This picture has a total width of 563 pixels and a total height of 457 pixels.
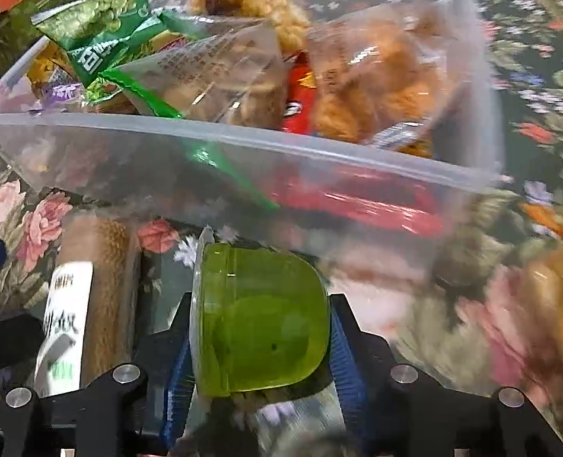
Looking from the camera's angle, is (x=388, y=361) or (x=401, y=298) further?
(x=401, y=298)

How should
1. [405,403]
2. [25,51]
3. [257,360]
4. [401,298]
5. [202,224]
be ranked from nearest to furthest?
[405,403] < [257,360] < [401,298] < [202,224] < [25,51]

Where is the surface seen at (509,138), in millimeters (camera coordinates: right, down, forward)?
(124, -47, 166)

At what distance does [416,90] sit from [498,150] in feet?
0.144

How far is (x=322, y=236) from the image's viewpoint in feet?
0.452

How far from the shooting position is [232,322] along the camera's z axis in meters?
0.093

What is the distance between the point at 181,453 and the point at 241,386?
0.047m

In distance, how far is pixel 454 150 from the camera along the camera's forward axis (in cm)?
10.6

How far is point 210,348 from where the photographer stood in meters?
0.091

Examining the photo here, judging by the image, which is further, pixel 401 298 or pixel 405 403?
pixel 401 298

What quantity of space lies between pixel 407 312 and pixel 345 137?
7.0 cm

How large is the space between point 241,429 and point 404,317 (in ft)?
0.239

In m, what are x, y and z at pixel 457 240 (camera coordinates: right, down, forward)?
(0.075, 0.005, 0.145)

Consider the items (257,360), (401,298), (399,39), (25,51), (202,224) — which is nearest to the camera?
(257,360)

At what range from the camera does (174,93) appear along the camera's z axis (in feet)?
0.408

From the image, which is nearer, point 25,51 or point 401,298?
point 401,298

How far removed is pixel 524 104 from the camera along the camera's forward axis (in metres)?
0.184

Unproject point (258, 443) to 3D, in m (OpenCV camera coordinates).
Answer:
(-0.007, 0.075, 0.112)

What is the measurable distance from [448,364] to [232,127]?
0.110 metres

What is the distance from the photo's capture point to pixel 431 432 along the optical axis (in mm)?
58

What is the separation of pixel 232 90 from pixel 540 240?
0.148 metres

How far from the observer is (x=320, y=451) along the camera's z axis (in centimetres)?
10.8

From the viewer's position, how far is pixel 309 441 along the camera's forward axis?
4.35 inches
